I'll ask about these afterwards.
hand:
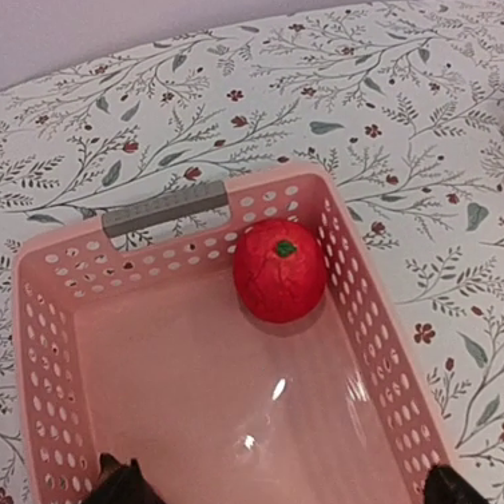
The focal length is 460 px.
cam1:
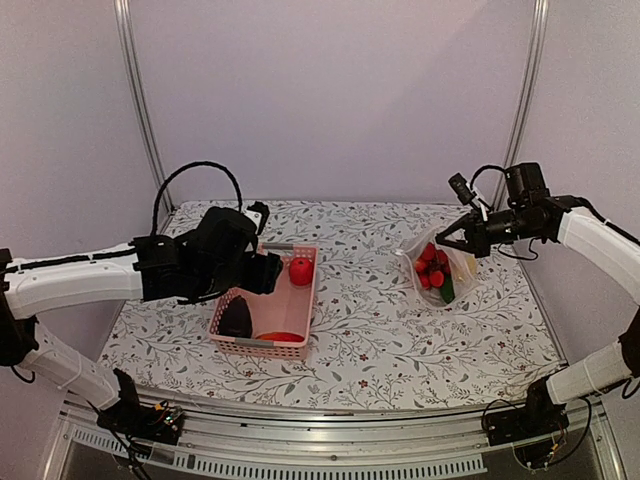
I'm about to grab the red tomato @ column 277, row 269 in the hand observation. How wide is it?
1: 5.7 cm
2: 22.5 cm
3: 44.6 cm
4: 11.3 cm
1
